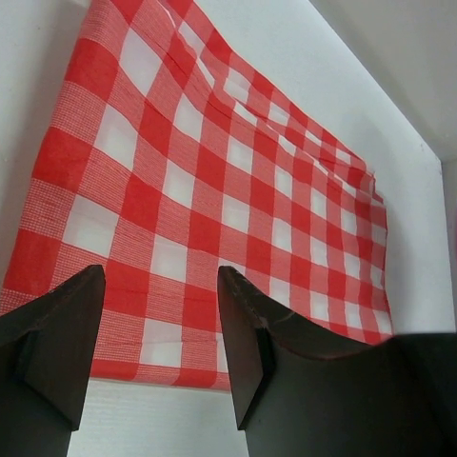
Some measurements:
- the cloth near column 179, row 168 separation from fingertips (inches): 5.3
